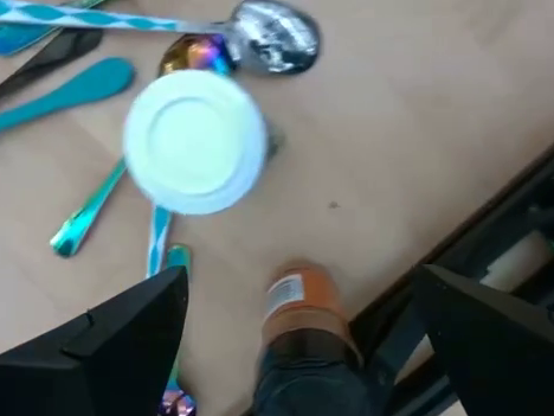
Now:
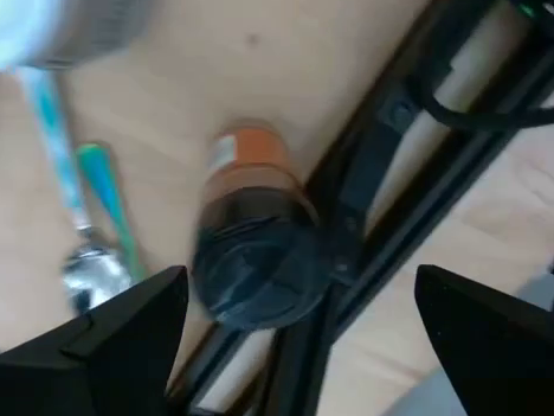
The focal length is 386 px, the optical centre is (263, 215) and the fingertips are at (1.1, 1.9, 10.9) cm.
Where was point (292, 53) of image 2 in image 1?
[361, 222]
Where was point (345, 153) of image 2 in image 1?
[390, 313]
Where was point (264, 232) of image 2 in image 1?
[326, 371]
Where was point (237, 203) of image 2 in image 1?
[305, 342]
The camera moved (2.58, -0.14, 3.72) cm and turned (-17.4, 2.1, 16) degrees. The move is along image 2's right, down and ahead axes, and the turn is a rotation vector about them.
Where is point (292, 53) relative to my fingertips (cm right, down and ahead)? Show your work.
Match in image 1: (361, 222)
Lens distortion: small
Corrected for the turn = (361, 222) rotated by (17.4, -2.1, -16) degrees = (332, 76)
Disparity in x = 332 - 292 = 40 px
Pixels from centre = 332 - 263 = 69 px
Depth = (focal length × move right - pixels from centre × move ahead) / disparity = (386 × 2.58 - 69 × 3.72) / 40 = (995.88 - 256.68) / 40 = 739.2 / 40 = 18.5 cm
Right of the camera = (x - centre x) × depth / focal length = (292 - 263) × 18.5 / 386 = 1.4 cm
Down from the camera = (y - centre y) × depth / focal length = (53 - 215) × 18.5 / 386 = -7.8 cm
Offset = (right, down, depth) - fingertips = (1.4, -7.8, 18.5) - (1.1, 1.9, 10.9) = (0.3, -9.7, 7.6) cm
Would closing now pinch that exact spot? no
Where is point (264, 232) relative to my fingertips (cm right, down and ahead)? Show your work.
Match in image 1: (326, 371)
Lens distortion: small
Corrected for the turn = (326, 371) rotated by (17.4, -2.1, -16) degrees = (330, 228)
Disparity in x = 330 - 264 = 66 px
Pixels from centre = 330 - 263 = 67 px
Depth = (focal length × move right - pixels from centre × move ahead) / disparity = (386 × 2.58 - 67 × 3.72) / 66 = (995.88 - 249.24) / 66 = 746.64 / 66 = 11.3 cm
Right of the camera = (x - centre x) × depth / focal length = (264 - 263) × 11.3 / 386 = 0.0 cm
Down from the camera = (y - centre y) × depth / focal length = (232 - 215) × 11.3 / 386 = 0.5 cm
Offset = (right, down, depth) - fingertips = (0.0, 0.5, 11.3) - (1.1, 1.9, 10.9) = (-1.1, -1.4, 0.4) cm
Would closing now pinch that exact spot? maybe
